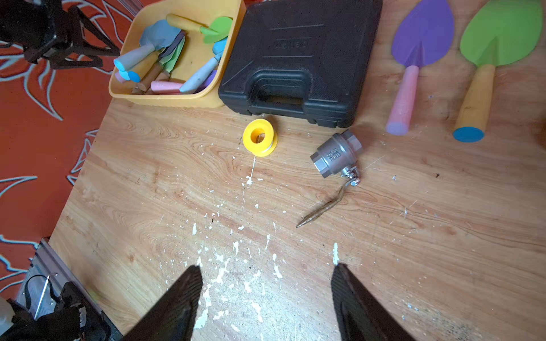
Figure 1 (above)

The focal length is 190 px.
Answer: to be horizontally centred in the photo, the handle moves left.
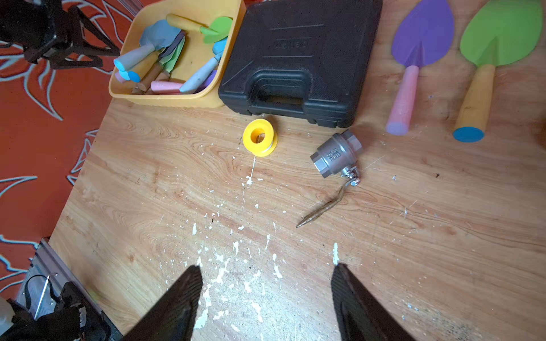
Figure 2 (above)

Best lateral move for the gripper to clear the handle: left.
